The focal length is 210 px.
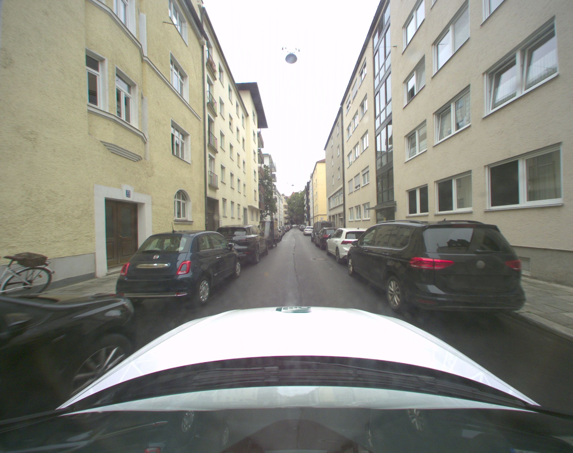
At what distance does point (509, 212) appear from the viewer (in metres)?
5.74

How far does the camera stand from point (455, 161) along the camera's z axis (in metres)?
7.63

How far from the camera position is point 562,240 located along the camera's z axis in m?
4.63

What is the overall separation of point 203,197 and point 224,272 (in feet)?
32.0

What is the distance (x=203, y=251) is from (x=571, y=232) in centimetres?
772

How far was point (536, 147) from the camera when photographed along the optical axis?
5.06m

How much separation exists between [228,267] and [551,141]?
316 inches

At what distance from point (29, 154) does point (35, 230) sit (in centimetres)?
167

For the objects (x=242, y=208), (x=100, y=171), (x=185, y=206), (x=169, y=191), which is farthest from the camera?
(x=242, y=208)

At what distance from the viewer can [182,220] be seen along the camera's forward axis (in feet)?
38.3

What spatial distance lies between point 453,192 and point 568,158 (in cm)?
333

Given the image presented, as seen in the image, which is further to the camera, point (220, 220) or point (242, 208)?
point (242, 208)

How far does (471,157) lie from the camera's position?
22.7 feet

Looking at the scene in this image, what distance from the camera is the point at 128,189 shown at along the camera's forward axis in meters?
7.47

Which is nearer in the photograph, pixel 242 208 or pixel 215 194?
pixel 215 194

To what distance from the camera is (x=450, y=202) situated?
8035mm

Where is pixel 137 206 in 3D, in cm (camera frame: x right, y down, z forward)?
(-589, -69, 824)

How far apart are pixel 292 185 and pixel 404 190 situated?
34827mm

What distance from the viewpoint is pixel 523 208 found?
5.37 m

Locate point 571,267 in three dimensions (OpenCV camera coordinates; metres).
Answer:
(5.88, 0.88, 4.48)

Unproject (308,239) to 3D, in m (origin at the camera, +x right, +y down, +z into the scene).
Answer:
(2.04, 1.60, 25.03)

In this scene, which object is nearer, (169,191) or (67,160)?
(67,160)

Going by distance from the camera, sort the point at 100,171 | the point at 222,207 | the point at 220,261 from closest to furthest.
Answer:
the point at 220,261 < the point at 100,171 < the point at 222,207
